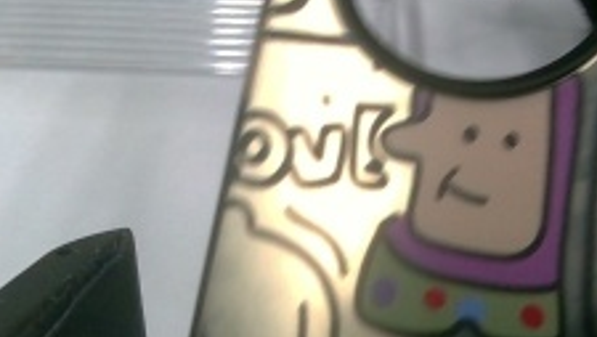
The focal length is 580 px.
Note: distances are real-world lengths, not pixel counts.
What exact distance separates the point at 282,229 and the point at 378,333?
2.4 centimetres

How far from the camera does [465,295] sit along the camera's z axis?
91 millimetres

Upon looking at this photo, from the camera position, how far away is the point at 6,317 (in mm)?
68

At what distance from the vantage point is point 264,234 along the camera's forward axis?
10.1 cm

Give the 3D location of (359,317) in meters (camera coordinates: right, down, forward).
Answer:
(0.010, 0.025, 0.094)

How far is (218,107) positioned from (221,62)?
0.04 metres

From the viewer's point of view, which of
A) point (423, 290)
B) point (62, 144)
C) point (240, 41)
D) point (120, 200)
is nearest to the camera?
point (423, 290)

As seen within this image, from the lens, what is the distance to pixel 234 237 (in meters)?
0.10

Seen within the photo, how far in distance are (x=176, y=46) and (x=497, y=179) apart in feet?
0.83

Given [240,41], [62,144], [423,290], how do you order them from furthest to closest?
[240,41]
[62,144]
[423,290]

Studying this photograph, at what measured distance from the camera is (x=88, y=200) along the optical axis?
23.9cm

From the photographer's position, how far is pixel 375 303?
94 millimetres

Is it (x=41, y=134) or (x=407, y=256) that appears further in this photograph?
(x=41, y=134)

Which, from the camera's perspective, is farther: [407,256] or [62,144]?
[62,144]

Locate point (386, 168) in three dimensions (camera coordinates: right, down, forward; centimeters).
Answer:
(1.5, 0.0, 9.9)

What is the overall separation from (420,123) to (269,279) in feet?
0.12

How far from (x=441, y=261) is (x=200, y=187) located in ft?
0.53

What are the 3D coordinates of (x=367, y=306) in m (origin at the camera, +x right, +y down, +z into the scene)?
(0.012, 0.023, 0.094)

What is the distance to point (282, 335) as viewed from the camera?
0.314 ft

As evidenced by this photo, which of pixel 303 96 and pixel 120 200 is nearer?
pixel 303 96

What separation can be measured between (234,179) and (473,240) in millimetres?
43

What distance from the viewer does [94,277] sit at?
0.265ft

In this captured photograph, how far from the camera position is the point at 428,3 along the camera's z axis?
344mm
